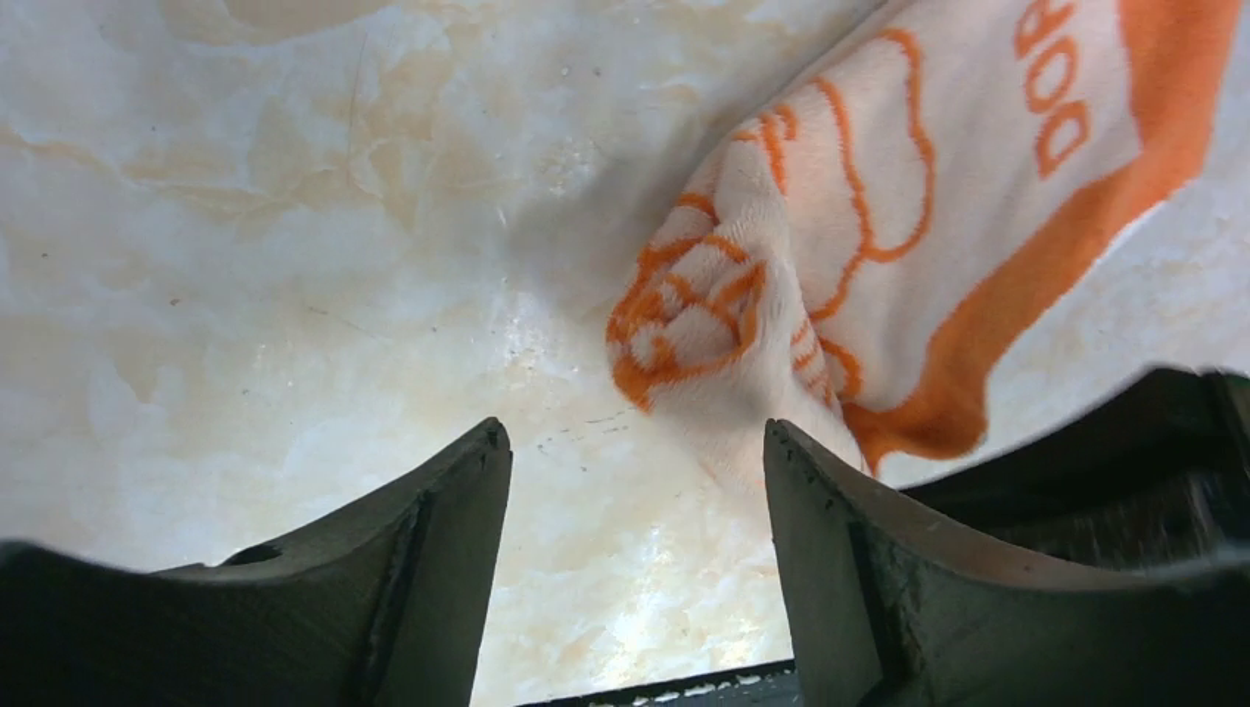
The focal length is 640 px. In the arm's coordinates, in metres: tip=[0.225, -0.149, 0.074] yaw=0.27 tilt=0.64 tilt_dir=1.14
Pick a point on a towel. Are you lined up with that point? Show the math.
Towel: pixel (892, 220)
Going straight down, the gripper lands at: (544, 340)
Offset right in the picture ≈ 0.126 m
Offset up in the picture ≈ 0.032 m
Picture right, in the arm's axes = (cos(yaw), sin(yaw)) = (cos(0.27), sin(0.27)) = (0.964, 0.267)
Picture up, in the arm's axes = (-sin(yaw), cos(yaw)) = (-0.267, 0.964)
Move = offset right × picture right + offset up × picture up = 0.126 × (0.964, 0.267) + 0.032 × (-0.267, 0.964) = (0.113, 0.064) m
Goal = tip + move = (0.225, -0.149) + (0.113, 0.064) = (0.338, -0.085) m
Distance to move = √(0.113² + 0.064²) = 0.130 m
Lined up (within 0.02 m)? 0.130 ≥ 0.02, so no
